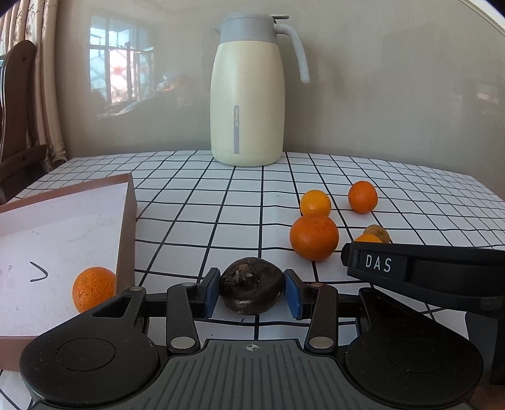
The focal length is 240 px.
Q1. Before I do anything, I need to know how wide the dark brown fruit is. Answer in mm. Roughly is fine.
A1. about 36 mm

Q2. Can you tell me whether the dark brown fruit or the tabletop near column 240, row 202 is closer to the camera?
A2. the dark brown fruit

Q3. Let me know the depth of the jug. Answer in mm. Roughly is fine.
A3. about 323 mm

